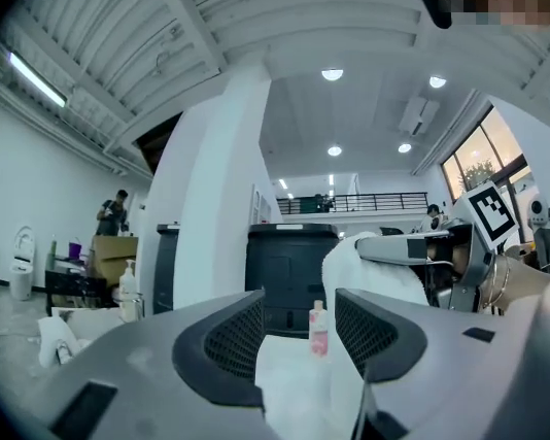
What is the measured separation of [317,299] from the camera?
692 millimetres

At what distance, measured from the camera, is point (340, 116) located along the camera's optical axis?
4256mm

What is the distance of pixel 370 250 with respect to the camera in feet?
0.508

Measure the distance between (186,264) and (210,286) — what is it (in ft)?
0.480

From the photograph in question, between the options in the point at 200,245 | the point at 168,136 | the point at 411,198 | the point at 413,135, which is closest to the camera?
the point at 200,245

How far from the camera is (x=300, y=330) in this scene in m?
0.669

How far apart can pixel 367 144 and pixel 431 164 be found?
283.7cm

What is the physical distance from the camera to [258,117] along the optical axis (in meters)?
0.934

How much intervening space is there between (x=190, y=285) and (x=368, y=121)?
20.020 feet

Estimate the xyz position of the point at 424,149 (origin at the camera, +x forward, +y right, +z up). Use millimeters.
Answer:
(4005, 5693, 2730)

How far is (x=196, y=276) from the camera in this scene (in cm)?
55.7

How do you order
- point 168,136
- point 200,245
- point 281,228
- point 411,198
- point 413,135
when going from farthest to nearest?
1. point 411,198
2. point 413,135
3. point 168,136
4. point 281,228
5. point 200,245

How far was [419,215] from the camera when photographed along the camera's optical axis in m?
4.631

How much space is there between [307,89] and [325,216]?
4.567 meters

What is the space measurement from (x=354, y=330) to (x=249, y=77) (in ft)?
4.296

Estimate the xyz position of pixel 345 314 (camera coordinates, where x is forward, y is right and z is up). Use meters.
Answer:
(0.078, 0.040, -0.057)

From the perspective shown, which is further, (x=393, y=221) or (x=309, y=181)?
(x=309, y=181)

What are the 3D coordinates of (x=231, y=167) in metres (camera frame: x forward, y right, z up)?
(0.674, -0.199, 0.233)

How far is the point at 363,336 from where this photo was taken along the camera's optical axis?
5.8cm

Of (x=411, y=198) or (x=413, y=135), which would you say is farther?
(x=411, y=198)

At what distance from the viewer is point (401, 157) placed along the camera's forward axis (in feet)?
16.145

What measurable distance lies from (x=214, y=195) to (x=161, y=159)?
46.94 inches

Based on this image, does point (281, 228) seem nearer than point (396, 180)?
Yes
